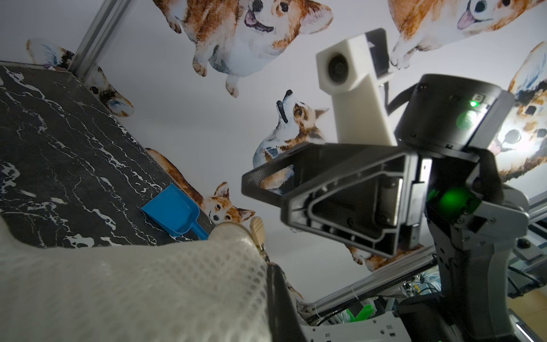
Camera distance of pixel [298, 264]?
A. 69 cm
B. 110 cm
A. 69 cm
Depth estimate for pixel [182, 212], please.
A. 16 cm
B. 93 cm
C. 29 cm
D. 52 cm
D. 52 cm
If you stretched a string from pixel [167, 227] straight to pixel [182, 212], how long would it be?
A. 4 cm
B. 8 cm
B. 8 cm
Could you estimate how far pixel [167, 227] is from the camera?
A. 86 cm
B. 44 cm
B. 44 cm
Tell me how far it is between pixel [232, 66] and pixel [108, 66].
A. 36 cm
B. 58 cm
A. 36 cm
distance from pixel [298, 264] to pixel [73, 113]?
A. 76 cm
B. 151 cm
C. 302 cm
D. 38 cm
A. 76 cm
